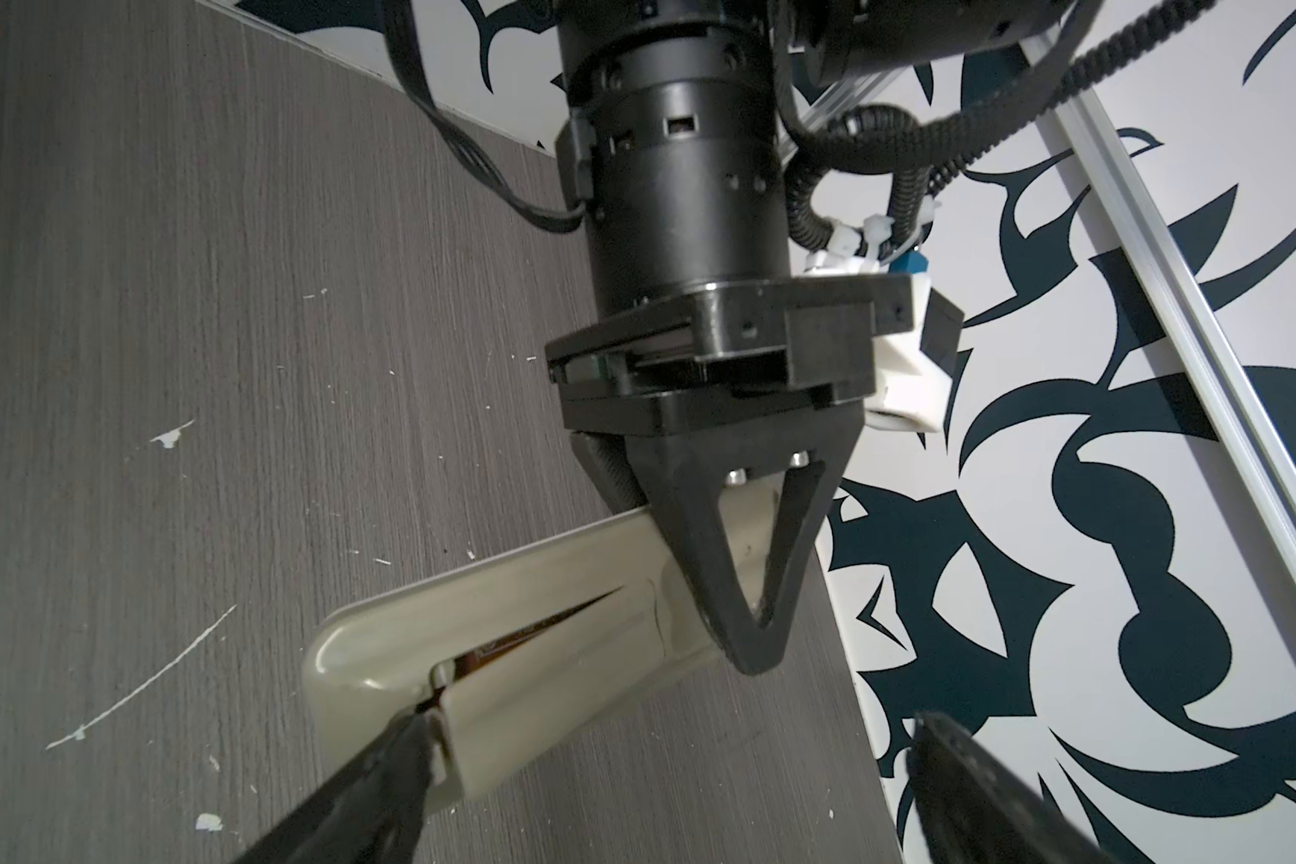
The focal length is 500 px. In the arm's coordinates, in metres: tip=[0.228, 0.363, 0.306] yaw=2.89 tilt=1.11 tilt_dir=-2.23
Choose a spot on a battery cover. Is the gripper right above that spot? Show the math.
Battery cover: at (549, 681)
Going straight down, the gripper lands at: (563, 744)
Error right in the image ~ -0.007 m
Error up in the image ~ 0.013 m
Image right, in the arm's axes = (cos(yaw), sin(yaw)) = (cos(2.89), sin(2.89)) = (-0.969, 0.249)
Image up, in the arm's axes = (-sin(yaw), cos(yaw)) = (-0.249, -0.969)
Move = error right * image right + error up * image up = -0.007 * (-0.969, 0.249) + 0.013 * (-0.249, -0.969) = (0.004, -0.014) m
Target = tip + move = (0.228, 0.363) + (0.004, -0.014) = (0.232, 0.349) m
Distance to move = sqrt(0.004**2 + (-0.014)**2) = 0.015 m
Lined up (within 0.02 m)? 0.015 < 0.02, so yes
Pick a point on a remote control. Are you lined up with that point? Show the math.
Remote control: at (536, 612)
Going straight down, the gripper lands at: (563, 744)
Error right in the image ~ -0.015 m
Error up in the image ~ 0.026 m
Image right, in the arm's axes = (cos(yaw), sin(yaw)) = (cos(2.89), sin(2.89)) = (-0.969, 0.249)
Image up, in the arm's axes = (-sin(yaw), cos(yaw)) = (-0.249, -0.969)
Move = error right * image right + error up * image up = -0.015 * (-0.969, 0.249) + 0.026 * (-0.249, -0.969) = (0.008, -0.029) m
Target = tip + move = (0.228, 0.363) + (0.008, -0.029) = (0.236, 0.334) m
Distance to move = sqrt(0.008**2 + (-0.029)**2) = 0.030 m
Lined up (within 0.02 m)? 0.030 >= 0.02, so no
